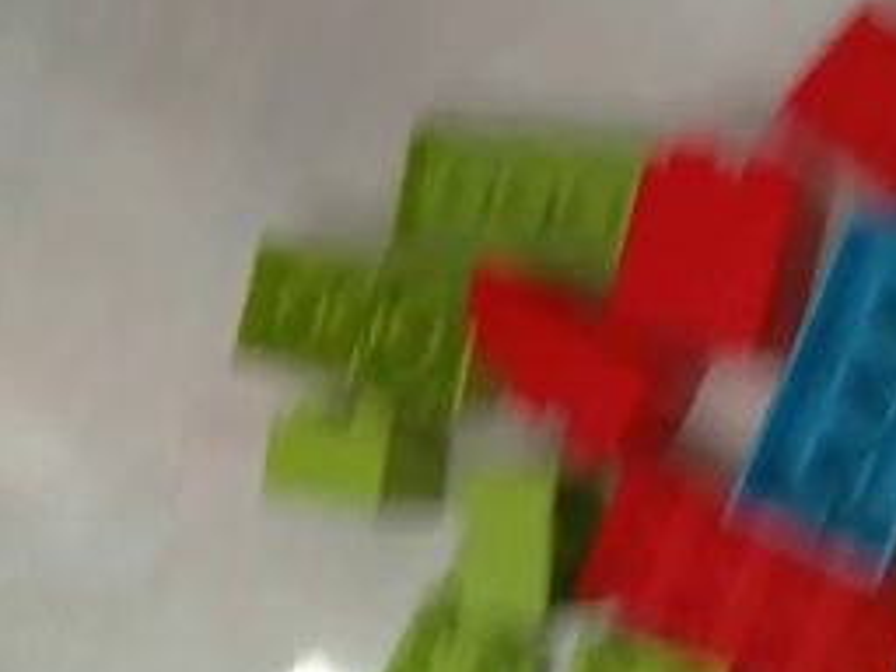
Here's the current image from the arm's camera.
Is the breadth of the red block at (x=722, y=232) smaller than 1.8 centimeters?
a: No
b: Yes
a

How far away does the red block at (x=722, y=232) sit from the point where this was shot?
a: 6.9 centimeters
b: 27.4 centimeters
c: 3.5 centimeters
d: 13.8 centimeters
b

